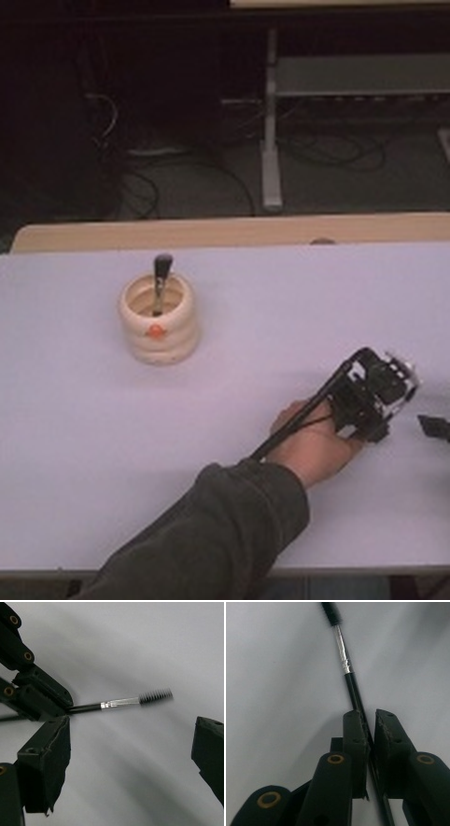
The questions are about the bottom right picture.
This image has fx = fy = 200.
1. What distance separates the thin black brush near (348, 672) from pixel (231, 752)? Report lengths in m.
about 0.079 m
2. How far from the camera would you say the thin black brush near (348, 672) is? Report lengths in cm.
about 11.7 cm
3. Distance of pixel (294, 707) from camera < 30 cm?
yep
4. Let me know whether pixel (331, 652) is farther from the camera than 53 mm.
yep
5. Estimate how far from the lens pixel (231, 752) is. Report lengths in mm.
about 115 mm
